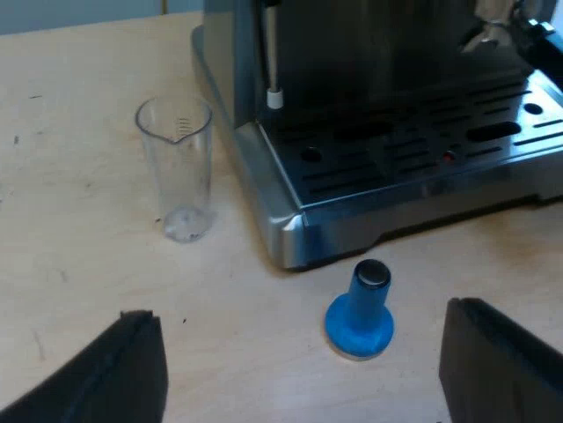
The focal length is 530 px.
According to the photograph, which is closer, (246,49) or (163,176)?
(163,176)

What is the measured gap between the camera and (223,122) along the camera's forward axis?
494 millimetres

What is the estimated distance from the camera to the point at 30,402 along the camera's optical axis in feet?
0.26

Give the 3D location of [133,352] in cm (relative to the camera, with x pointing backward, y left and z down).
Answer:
(-9.8, 2.8, 2.3)

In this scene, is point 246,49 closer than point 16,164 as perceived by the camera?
Yes

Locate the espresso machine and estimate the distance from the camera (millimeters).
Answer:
(369, 132), 472 millimeters

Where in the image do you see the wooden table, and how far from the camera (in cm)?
[79,264], 43.1 cm

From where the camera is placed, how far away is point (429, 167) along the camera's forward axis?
0.44 metres

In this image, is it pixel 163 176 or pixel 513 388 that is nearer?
pixel 513 388

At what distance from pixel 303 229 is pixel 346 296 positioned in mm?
60

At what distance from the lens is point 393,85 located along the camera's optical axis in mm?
502

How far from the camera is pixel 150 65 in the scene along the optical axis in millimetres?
627

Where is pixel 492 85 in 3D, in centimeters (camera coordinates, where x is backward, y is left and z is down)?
(-52.7, -19.9, -13.7)

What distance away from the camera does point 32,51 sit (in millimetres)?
634

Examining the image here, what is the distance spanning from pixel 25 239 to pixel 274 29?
0.869 ft

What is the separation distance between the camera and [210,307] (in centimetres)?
41.0

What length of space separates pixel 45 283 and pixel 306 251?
205mm

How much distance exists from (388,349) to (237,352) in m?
0.11

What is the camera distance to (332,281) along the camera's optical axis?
16.96 inches
